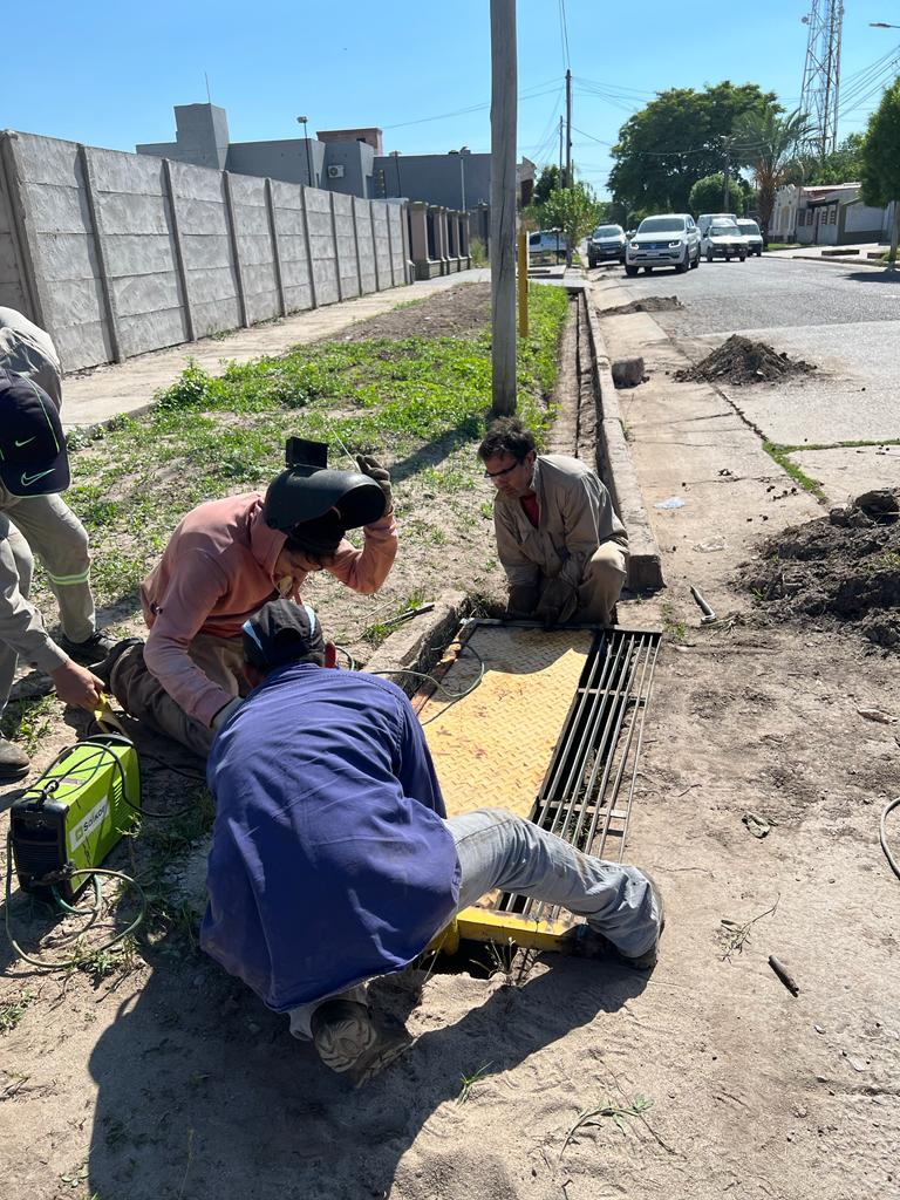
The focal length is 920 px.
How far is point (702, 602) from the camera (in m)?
5.316
